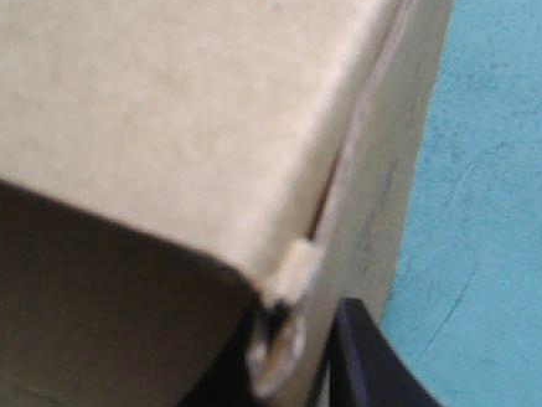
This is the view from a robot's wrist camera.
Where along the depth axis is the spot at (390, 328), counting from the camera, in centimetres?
24.9

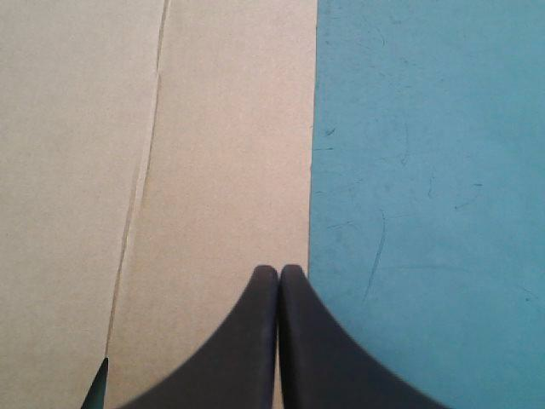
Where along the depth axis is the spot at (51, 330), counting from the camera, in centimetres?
21.8

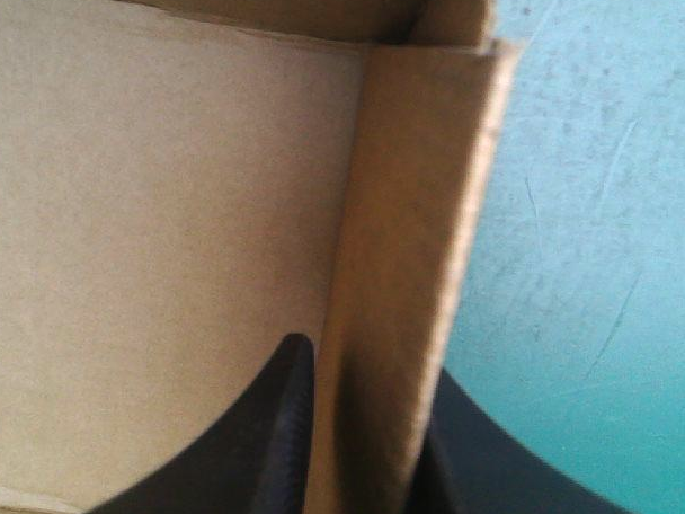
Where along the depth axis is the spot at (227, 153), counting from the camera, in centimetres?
17.4

